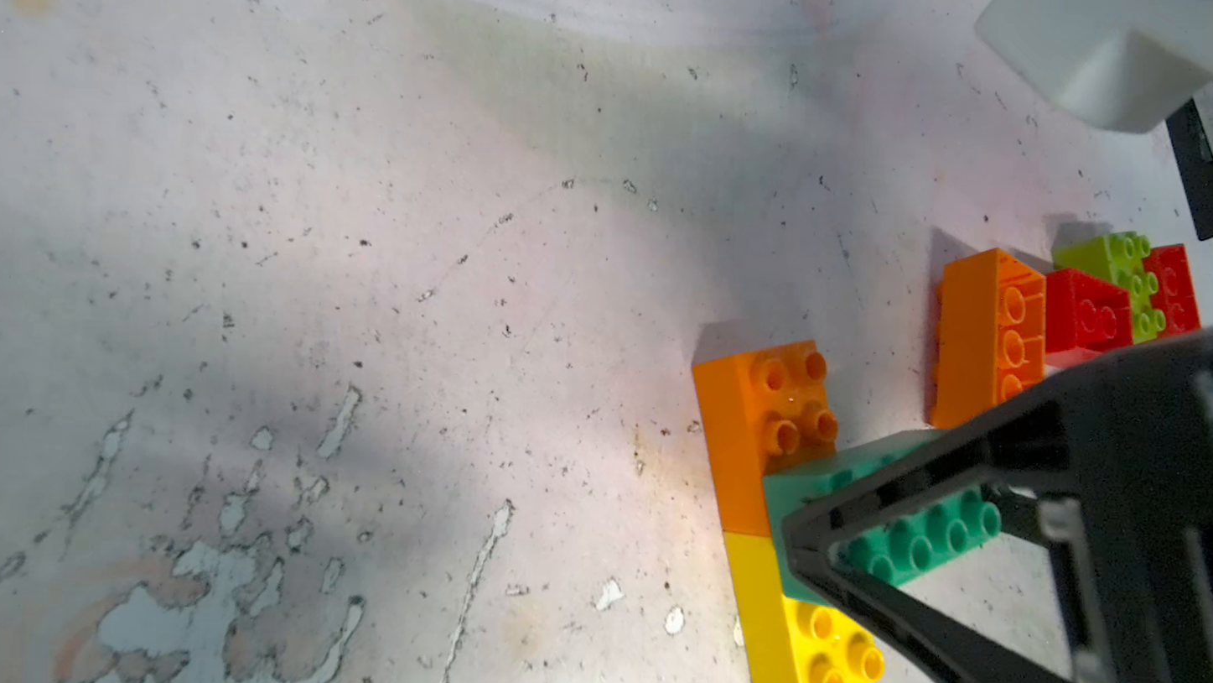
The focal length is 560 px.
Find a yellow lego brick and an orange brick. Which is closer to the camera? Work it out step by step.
Yellow lego brick: pixel (812, 654), depth ≈ 15.5 cm
Orange brick: pixel (991, 294), depth ≈ 20.4 cm
Comparison: 15.5 < 20.4
Closer: yellow lego brick
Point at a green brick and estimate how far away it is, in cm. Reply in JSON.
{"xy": [924, 539], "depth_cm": 13.7}
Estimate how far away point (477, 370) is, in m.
0.145
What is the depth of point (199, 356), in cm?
12.1
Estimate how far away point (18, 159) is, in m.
0.112
